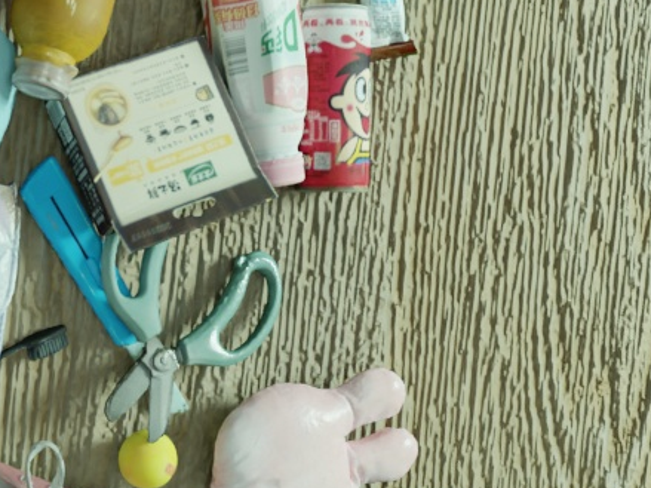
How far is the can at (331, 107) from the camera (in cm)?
97.2
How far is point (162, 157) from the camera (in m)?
0.887
